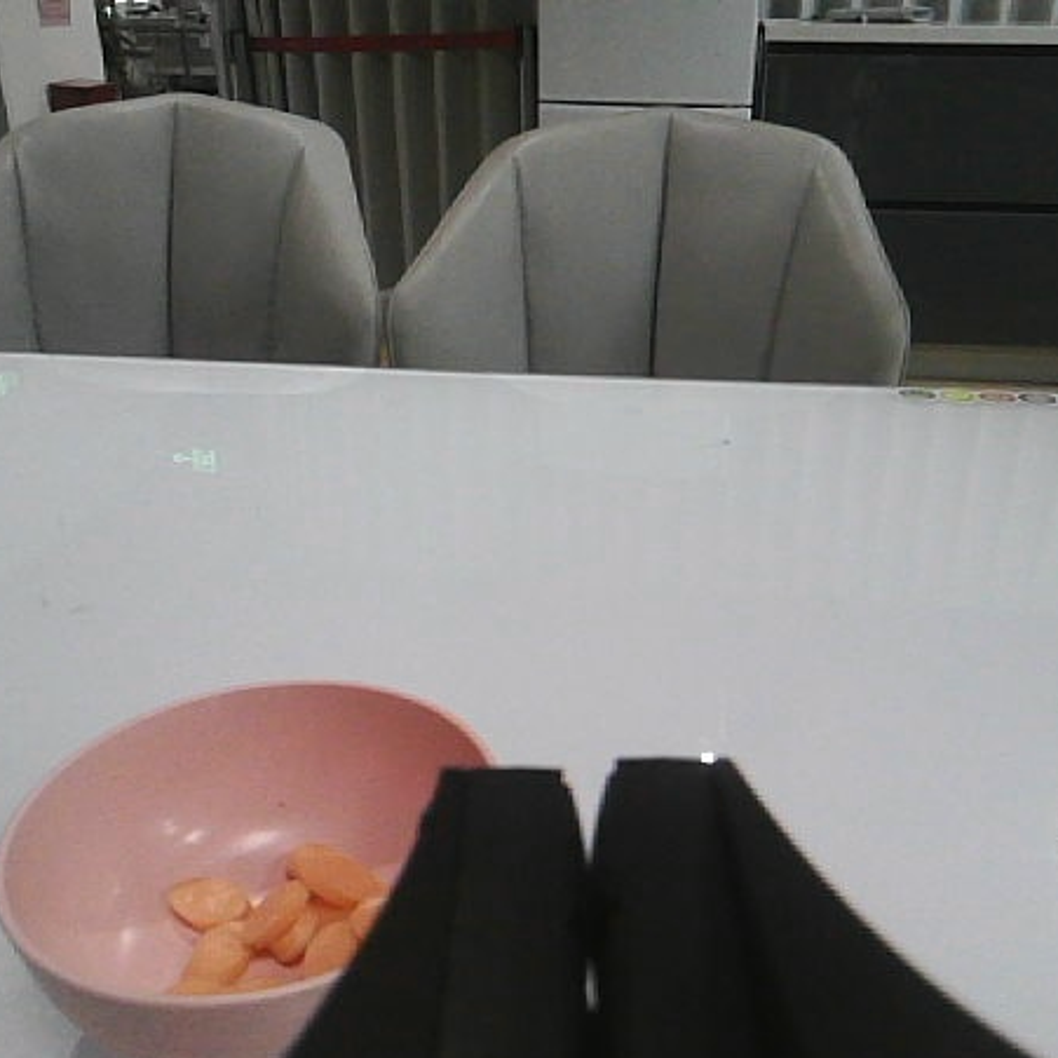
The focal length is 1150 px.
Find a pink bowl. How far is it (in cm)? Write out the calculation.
Position in the image: (216, 784)
Endpoints: (84, 1028), (324, 684)
Size in the image = sqrt((324 - 84)**2 + (1028 - 684)**2) = 419 px
Physical size ~ 12.7 cm
Depth = focal length * physical size / size in the image = 1150 * 12.7 / 419 = 34.9 cm
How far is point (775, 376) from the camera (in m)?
1.097
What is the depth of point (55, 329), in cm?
118.6
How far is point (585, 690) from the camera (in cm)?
48.6
